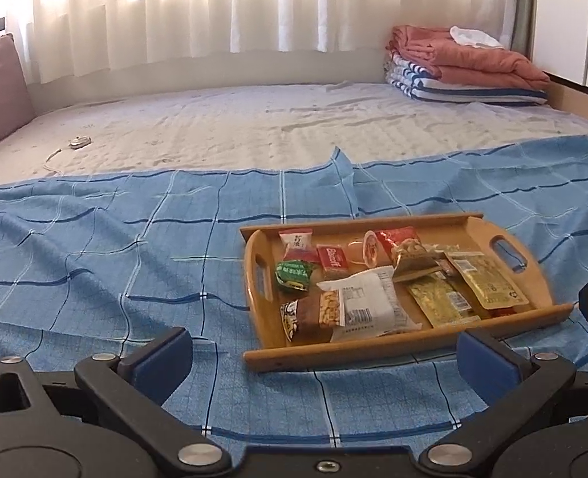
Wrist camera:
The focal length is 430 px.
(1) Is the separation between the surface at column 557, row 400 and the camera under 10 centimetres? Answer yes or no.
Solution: yes
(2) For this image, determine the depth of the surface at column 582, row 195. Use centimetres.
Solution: 71.5 centimetres from the camera.
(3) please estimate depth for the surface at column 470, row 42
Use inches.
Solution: Roughly 55.2 inches.
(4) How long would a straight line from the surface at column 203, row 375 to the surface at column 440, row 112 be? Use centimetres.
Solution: My estimate is 115.6 centimetres.
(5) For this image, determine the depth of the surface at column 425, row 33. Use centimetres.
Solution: 152.0 centimetres, roughly.
